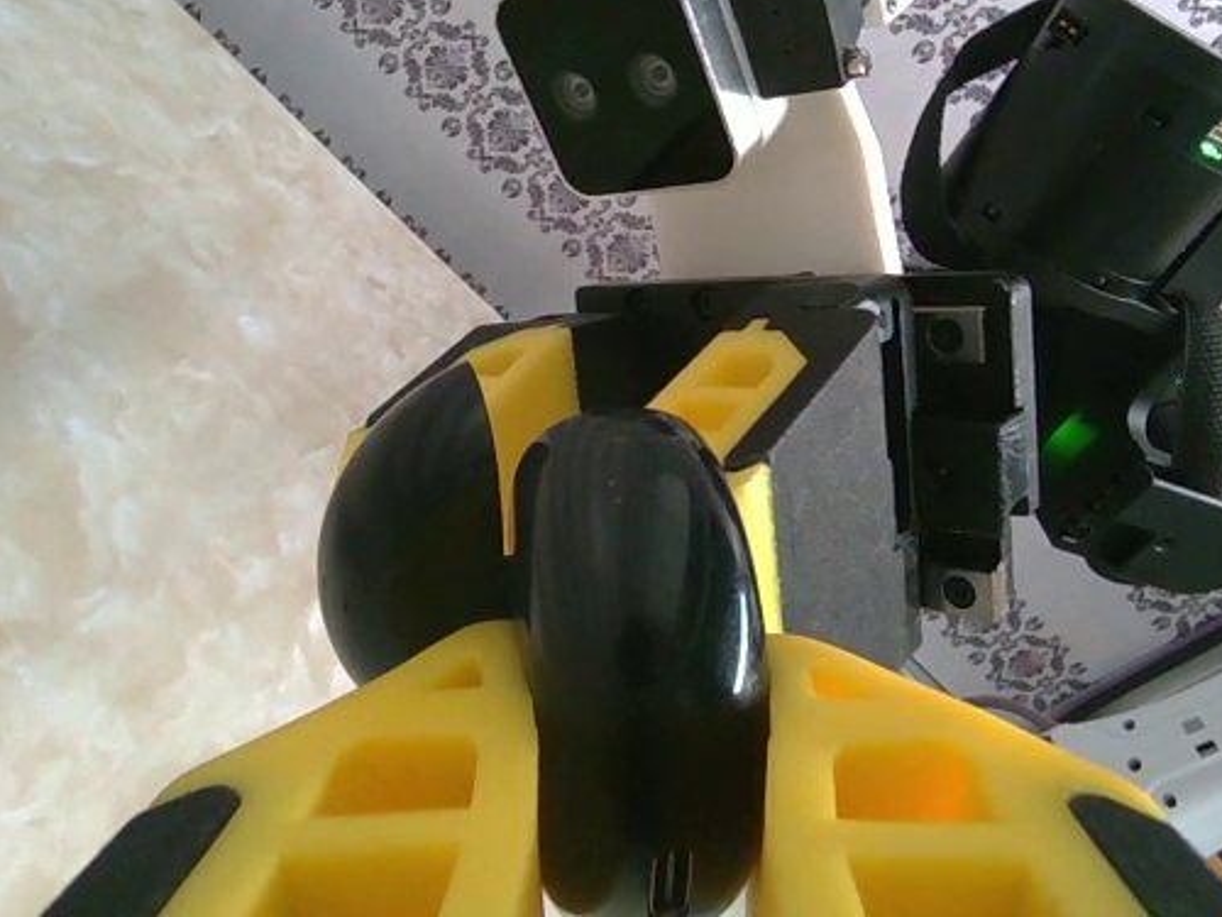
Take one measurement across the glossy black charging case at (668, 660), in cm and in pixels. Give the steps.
True span ~ 1.9 cm
Opposite edges: (530, 665), (765, 657)
Apparent span = sqrt((765 - 530)**2 + (665 - 657)**2) = 235 px
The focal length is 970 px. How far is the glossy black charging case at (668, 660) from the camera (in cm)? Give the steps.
Distance from the camera = focal length * true span / apparent span = 970 * 1.9 / 235 = 7.8 cm
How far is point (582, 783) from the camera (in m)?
0.072
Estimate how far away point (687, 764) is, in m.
0.072
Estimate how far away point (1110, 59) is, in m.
0.197
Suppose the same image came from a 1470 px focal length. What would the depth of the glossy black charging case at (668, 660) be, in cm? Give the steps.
Distance from the camera = focal length * true span / apparent span = 1470 * 1.9 / 235 = 11.9 cm
